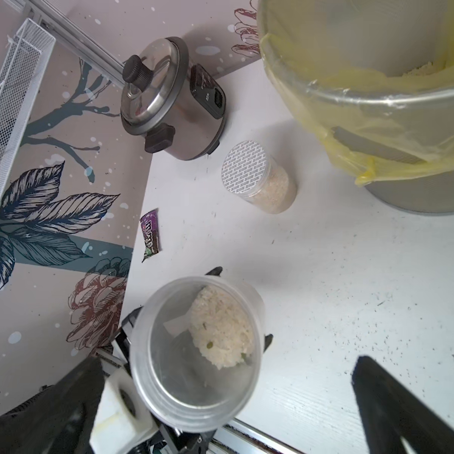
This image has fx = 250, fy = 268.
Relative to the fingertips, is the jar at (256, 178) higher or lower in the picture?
Higher.

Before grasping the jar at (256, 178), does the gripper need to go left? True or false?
False.

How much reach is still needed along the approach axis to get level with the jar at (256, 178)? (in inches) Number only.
12

